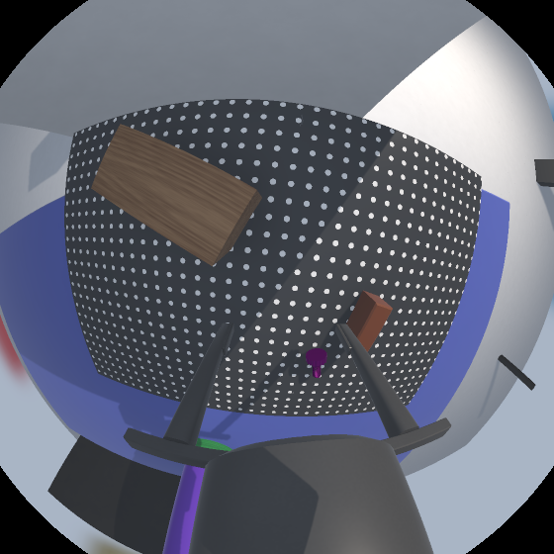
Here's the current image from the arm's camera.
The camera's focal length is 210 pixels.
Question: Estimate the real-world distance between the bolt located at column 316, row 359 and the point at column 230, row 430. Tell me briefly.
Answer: 18.0 cm

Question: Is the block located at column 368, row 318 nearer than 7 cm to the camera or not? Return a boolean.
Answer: False

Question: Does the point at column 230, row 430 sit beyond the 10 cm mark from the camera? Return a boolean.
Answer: True

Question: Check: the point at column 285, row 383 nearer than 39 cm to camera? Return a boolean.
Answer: True

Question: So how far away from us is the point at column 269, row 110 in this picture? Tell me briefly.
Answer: Approximately 12.2 cm.

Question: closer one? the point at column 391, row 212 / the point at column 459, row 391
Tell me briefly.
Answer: The point at column 391, row 212 is nearer the lens.

